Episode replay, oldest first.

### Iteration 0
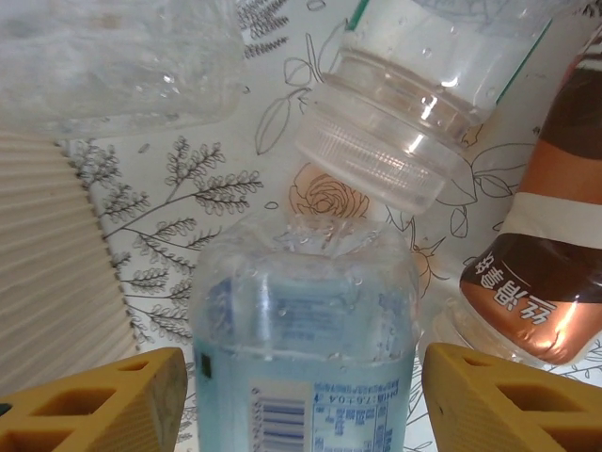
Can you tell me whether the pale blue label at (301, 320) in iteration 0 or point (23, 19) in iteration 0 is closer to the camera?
the pale blue label at (301, 320) in iteration 0

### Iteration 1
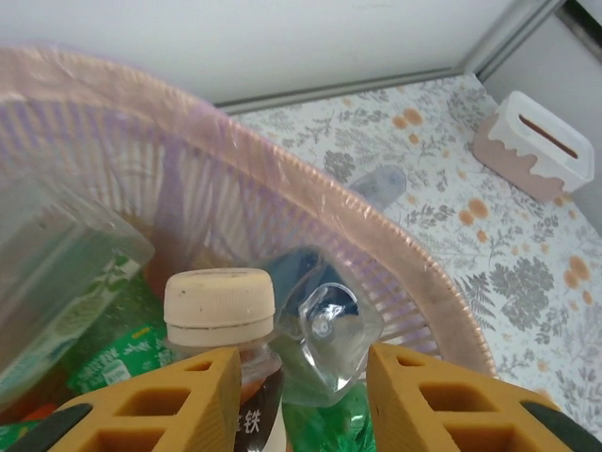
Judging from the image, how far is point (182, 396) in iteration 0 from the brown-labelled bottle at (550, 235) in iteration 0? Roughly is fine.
10cm
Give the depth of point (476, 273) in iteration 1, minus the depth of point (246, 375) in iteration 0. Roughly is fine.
48cm
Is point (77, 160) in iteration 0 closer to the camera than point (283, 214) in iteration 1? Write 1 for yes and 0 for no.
1
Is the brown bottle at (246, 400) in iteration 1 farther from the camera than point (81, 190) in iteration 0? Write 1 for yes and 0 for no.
0
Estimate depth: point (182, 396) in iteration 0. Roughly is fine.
9cm
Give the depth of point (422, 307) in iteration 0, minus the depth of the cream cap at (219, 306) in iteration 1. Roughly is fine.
3cm
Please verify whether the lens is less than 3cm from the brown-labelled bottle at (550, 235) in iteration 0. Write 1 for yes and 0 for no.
0
